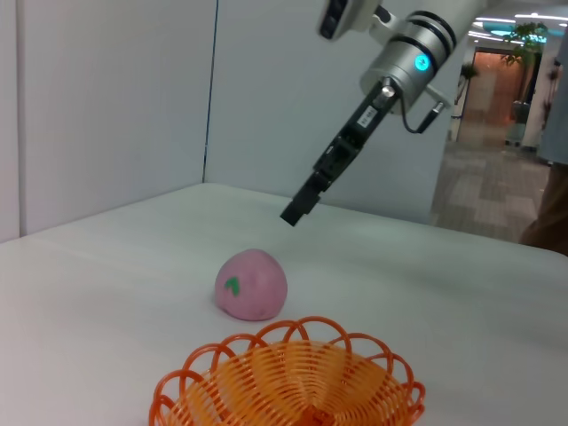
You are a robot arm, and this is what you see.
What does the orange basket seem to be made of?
Woven plastic strands

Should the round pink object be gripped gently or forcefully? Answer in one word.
Gently

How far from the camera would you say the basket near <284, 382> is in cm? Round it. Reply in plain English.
The distance from the camera to the basket near <284, 382> is 33cm.

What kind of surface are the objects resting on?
A plain white tabletop

